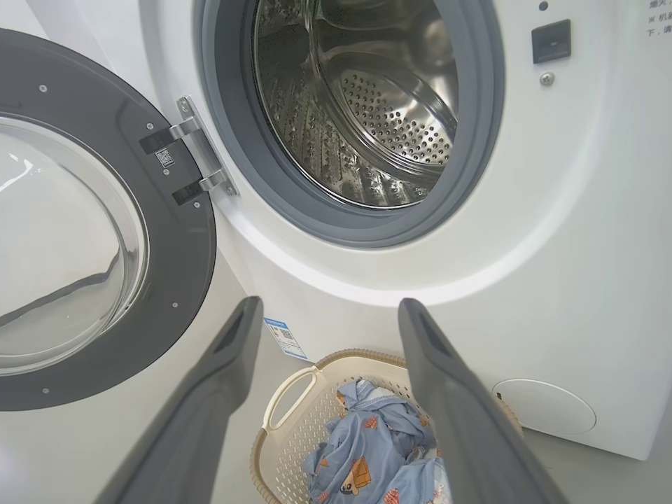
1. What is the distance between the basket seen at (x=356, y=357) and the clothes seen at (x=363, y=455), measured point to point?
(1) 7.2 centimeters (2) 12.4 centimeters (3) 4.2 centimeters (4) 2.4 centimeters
2
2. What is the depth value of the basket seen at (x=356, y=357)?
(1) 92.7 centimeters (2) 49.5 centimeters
2
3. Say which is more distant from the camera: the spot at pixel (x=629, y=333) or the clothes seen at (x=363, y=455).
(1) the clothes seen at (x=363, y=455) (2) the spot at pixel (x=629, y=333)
1
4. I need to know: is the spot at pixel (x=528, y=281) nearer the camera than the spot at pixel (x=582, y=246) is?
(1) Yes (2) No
2
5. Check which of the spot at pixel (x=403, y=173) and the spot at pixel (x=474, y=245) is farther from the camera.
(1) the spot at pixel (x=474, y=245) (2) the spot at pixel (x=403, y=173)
2
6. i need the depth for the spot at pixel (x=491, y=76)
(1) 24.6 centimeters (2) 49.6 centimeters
1
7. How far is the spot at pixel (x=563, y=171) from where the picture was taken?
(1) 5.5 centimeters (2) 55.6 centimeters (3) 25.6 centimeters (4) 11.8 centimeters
3
